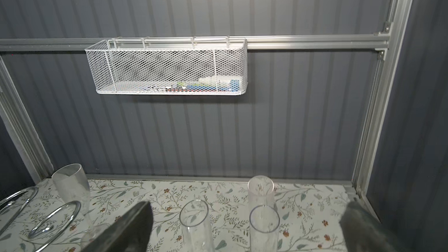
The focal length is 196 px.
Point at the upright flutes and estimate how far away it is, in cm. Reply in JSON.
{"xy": [197, 232], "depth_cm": 30.5}
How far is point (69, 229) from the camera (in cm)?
56.2
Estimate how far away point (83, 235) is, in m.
0.543
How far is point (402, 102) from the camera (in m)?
0.495
